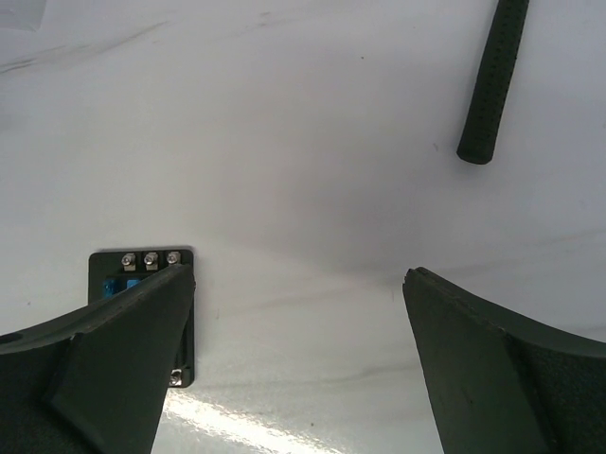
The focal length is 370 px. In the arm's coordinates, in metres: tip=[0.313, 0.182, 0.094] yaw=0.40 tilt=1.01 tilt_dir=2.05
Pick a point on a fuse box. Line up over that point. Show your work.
Fuse box: at (142, 270)
Where the gripper would land: (313, 275)
Gap right in the image ≈ -0.108 m
Gap up in the image ≈ 0.003 m
Image right, in the arm's axes = (cos(yaw), sin(yaw)) = (cos(0.40), sin(0.40)) = (0.921, 0.389)
Image up, in the arm's axes = (-sin(yaw), cos(yaw)) = (-0.389, 0.921)
Move = gap right × image right + gap up × image up = -0.108 × (0.921, 0.389) + 0.003 × (-0.389, 0.921) = (-0.101, -0.039) m
New position = tip + move = (0.313, 0.182) + (-0.101, -0.039) = (0.212, 0.143) m
Length of the move = √((-0.101)² + (-0.039)²) = 0.108 m
Already lined up (within 0.02 m)? 0.108 ≥ 0.02, so no
